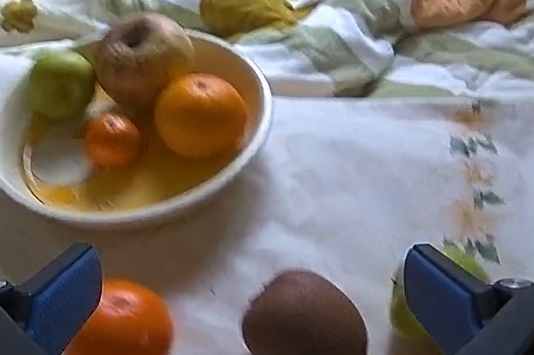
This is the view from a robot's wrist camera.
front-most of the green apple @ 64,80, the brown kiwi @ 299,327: the brown kiwi
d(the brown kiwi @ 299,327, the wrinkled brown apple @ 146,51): 8.3 in
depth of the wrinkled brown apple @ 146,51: 15.3 in
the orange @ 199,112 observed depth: 14.2 in
